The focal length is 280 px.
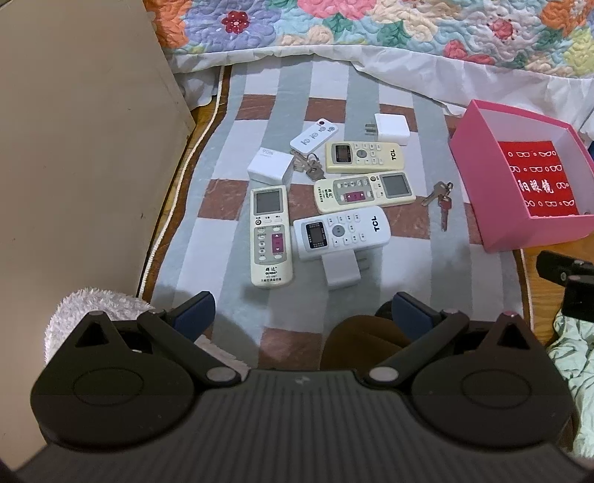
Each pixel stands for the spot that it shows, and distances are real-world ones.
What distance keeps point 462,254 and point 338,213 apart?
0.603 feet

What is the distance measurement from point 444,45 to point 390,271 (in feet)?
1.340

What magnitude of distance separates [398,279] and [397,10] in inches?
17.72

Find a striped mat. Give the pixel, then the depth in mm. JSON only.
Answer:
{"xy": [238, 230], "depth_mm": 374}

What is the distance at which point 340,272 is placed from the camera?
12.60 inches

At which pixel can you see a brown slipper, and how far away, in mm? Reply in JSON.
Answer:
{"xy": [364, 342], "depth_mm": 280}

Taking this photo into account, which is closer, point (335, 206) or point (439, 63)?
point (335, 206)

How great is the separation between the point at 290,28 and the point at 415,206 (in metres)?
0.369

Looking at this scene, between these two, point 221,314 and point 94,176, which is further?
point 221,314

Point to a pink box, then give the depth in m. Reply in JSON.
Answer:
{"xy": [479, 175], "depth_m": 0.337}

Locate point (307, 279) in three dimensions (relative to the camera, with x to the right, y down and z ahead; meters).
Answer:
(0.009, 0.060, 0.339)

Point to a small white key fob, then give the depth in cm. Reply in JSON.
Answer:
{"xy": [316, 136], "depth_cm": 43.0}

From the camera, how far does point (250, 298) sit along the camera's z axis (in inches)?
13.18

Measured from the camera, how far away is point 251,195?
0.380 m

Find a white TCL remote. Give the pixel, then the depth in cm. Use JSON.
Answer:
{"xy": [342, 232], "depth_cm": 34.6}

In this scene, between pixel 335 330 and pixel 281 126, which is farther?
pixel 281 126

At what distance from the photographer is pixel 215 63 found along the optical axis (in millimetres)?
421

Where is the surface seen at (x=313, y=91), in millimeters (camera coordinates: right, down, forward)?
(26, -265, 483)

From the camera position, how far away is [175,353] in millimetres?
69

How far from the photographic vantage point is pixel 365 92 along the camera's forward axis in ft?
1.564

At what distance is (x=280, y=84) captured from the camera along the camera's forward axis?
484 millimetres

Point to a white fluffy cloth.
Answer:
[85,308]

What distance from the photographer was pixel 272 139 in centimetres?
44.2
